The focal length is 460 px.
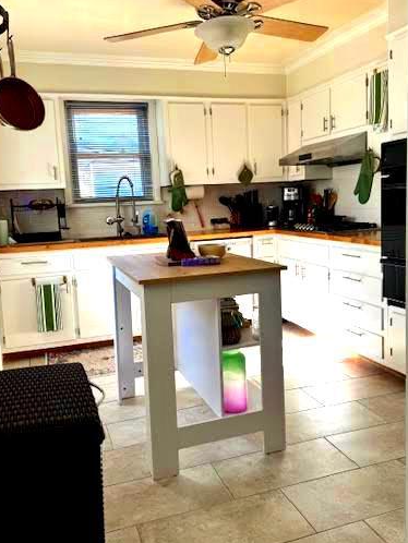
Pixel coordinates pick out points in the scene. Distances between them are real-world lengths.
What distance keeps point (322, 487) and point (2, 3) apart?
3.48 m

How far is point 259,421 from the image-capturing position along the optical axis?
7.41 feet

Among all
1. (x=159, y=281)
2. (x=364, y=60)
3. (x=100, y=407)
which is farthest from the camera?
(x=364, y=60)

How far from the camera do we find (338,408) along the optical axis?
2755 millimetres

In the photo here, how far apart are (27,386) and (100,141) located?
3.67 m

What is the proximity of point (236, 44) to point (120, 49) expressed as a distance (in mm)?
2034

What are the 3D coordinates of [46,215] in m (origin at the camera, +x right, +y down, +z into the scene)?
(-1.50, -0.54, 4.43)

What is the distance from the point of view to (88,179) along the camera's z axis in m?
4.53

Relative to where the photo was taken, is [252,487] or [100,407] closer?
[252,487]

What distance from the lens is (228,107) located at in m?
4.59

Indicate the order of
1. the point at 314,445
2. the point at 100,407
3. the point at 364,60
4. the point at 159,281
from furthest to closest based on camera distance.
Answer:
the point at 364,60, the point at 100,407, the point at 314,445, the point at 159,281

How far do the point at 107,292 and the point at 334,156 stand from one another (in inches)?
89.0

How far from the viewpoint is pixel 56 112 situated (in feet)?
13.6

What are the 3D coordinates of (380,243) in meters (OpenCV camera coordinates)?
(1.18, -0.19, 3.08)

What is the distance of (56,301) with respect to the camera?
3.93m

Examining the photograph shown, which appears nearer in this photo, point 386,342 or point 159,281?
point 159,281

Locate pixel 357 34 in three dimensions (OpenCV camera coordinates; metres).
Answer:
(1.26, -1.96, 3.75)

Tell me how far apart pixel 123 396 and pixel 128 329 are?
424 mm

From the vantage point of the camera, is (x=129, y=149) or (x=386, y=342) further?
(x=129, y=149)

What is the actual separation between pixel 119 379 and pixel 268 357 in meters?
1.21

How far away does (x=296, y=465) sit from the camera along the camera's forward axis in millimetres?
2186

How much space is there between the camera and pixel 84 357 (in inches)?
155

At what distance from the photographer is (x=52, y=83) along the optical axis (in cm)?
416
